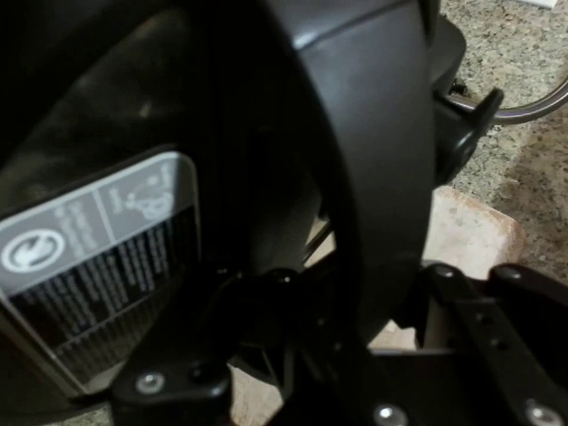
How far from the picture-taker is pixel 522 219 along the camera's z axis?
58.0cm

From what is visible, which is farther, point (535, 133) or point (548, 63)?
point (548, 63)

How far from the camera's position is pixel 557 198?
0.590m

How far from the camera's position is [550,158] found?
626 mm

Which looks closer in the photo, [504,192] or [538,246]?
[538,246]

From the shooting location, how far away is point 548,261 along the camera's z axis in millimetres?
545

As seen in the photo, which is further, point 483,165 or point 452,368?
point 483,165

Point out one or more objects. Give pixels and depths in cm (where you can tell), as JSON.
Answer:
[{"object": "lid", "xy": [99, 160]}, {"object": "pale board", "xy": [465, 231], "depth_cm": 53.0}]

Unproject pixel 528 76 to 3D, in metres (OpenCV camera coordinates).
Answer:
(0.405, -0.227, 0.720)

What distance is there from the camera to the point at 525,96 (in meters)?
0.698

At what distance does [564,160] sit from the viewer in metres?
0.621

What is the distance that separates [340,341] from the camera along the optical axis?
3.64 inches

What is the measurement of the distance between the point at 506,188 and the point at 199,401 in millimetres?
622

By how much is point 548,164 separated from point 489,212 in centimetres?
16.1

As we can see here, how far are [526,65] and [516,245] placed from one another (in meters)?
0.382

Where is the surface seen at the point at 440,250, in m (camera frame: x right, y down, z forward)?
(0.187, 0.045, 0.520)

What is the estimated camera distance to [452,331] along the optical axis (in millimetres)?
105

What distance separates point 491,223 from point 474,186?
101 mm
